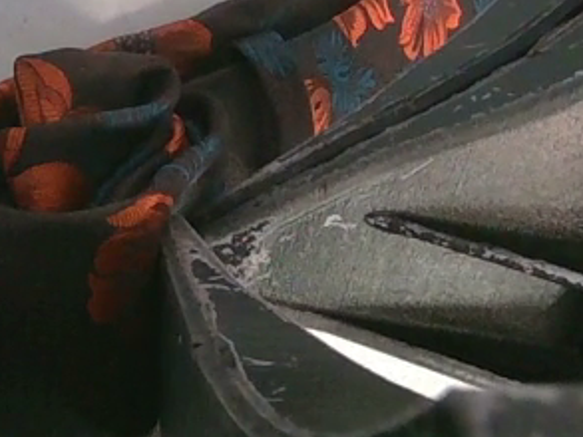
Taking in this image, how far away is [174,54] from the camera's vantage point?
6.95 inches

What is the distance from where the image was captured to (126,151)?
0.132m

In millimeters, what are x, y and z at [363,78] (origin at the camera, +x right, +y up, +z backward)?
(18, 37, -231)

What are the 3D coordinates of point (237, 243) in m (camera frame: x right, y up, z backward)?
(-0.010, -0.004, -0.148)

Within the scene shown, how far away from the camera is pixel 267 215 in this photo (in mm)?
148

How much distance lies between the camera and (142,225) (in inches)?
4.68

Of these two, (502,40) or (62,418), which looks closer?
(62,418)

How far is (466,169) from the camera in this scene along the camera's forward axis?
5.99 inches

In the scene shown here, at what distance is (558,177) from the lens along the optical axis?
0.157 meters

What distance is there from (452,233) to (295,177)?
0.093 ft

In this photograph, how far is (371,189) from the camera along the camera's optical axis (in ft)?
0.495

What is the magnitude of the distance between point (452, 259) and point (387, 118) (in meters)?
0.027

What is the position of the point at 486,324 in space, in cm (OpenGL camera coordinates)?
(3.4, -1.9, -17.0)

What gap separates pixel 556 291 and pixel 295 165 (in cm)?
5.2

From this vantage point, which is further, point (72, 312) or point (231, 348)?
point (72, 312)

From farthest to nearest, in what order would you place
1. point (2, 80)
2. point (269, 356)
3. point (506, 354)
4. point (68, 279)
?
point (506, 354)
point (2, 80)
point (68, 279)
point (269, 356)

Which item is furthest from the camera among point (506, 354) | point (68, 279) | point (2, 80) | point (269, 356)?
point (506, 354)

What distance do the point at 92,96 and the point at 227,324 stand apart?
0.055 meters

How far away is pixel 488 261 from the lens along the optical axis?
0.515 ft

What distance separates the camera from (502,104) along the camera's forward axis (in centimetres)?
14.5

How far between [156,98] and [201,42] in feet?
0.162

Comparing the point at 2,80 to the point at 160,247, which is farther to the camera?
the point at 2,80

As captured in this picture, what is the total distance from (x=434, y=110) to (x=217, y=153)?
0.121 ft
